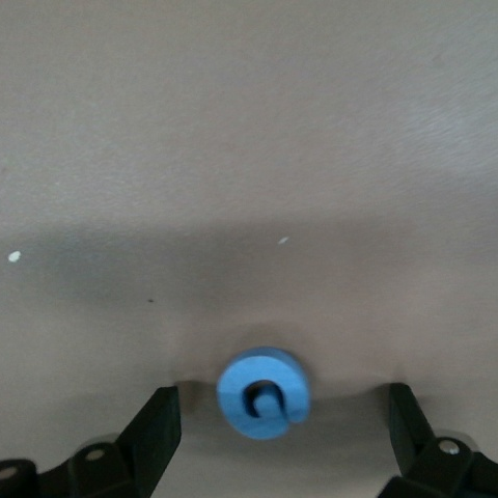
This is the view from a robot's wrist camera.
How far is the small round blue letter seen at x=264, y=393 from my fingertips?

The distance separating the small round blue letter seen at x=264, y=393 from the fingertips is 2.3 cm.

